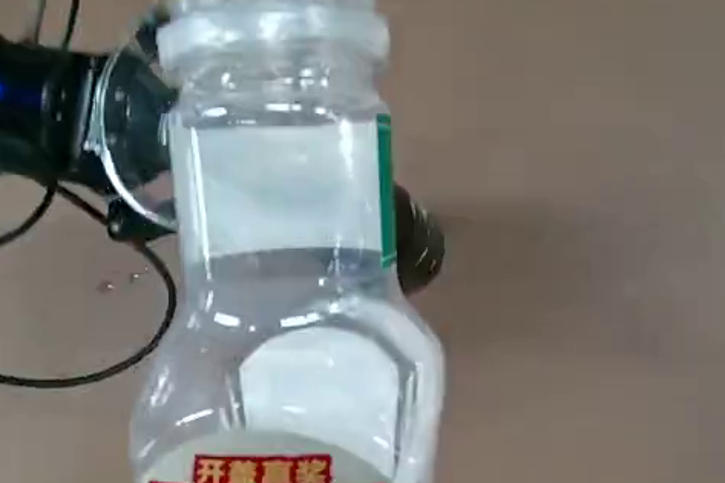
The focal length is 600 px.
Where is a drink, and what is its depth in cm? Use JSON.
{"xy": [279, 414], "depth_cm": 9.7}
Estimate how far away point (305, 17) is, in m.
0.099
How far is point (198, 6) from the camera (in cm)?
10.0
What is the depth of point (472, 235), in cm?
59.8
